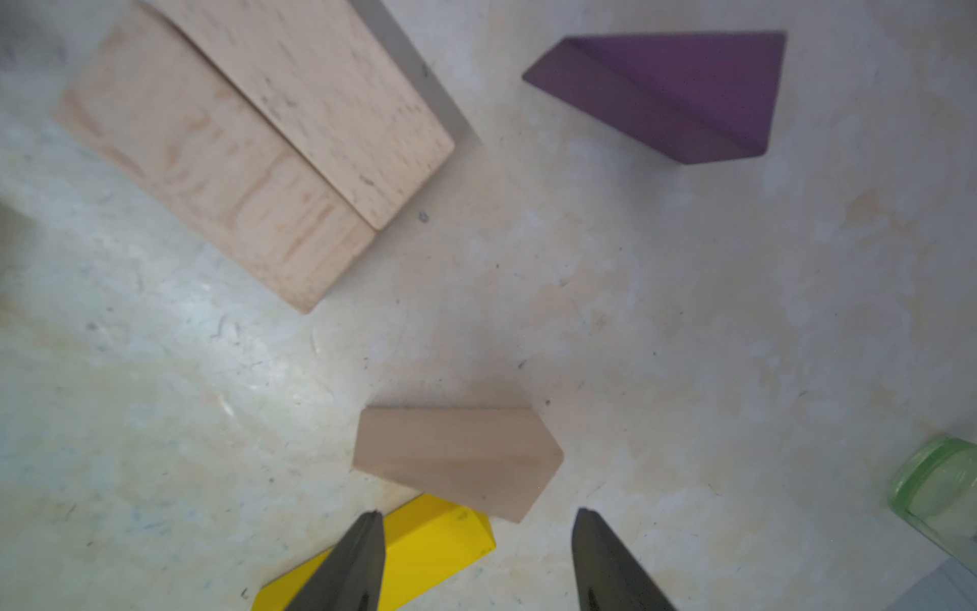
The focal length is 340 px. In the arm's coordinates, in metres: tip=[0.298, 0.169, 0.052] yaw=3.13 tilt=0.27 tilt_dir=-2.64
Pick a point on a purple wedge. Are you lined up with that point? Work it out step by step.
Purple wedge: pixel (676, 90)
Spot straight below the gripper: (474, 473)
Error right in the image ≈ 0.049 m
Error up in the image ≈ 0.100 m
Image right, in the arm's axes = (cos(yaw), sin(yaw)) = (cos(3.13), sin(3.13)) = (-1.000, 0.012)
Image up, in the arm's axes = (-sin(yaw), cos(yaw)) = (-0.012, -1.000)
Move = error right × image right + error up × image up = 0.049 × (-1.000, 0.012) + 0.100 × (-0.012, -1.000) = (-0.050, -0.099) m
New position = tip + move = (0.298, 0.169) + (-0.050, -0.099) = (0.248, 0.070) m
Distance to move = √((-0.050)² + (-0.099)²) = 0.111 m
Lined up (within 0.02 m)? 0.111 ≥ 0.02, so no
